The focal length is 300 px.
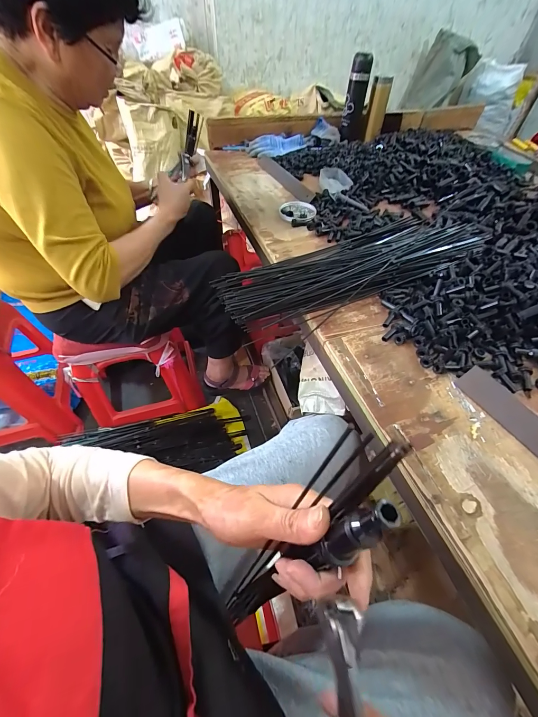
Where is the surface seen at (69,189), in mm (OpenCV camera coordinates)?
(-341, -288, 518)

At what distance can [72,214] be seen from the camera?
53.2 cm

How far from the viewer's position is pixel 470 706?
0.999 ft

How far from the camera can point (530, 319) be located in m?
0.478

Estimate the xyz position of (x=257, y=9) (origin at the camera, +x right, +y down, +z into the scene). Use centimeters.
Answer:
(-7.3, -213.2, 184.7)

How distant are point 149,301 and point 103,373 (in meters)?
0.683

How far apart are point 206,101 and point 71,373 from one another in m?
1.774

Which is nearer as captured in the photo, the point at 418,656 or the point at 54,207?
the point at 418,656

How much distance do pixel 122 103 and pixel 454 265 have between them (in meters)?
1.847

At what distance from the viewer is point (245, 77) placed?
2.085 meters

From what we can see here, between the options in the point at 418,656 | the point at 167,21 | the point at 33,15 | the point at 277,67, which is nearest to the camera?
the point at 418,656

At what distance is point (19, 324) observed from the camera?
1005 mm

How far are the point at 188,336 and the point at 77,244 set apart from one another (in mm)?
787

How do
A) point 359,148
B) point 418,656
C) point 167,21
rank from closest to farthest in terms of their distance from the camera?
1. point 418,656
2. point 359,148
3. point 167,21

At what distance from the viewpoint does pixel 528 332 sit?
47.3 cm

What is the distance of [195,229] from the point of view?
108.8 centimetres

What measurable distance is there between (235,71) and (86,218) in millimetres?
2313

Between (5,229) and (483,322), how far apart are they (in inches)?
33.71

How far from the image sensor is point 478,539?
31.8 cm

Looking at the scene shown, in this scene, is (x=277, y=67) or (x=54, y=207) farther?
(x=277, y=67)

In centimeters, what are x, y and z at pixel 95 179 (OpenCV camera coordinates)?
(-34.2, -35.5, 59.9)

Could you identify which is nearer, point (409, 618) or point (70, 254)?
point (409, 618)

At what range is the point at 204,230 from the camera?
110.0 cm
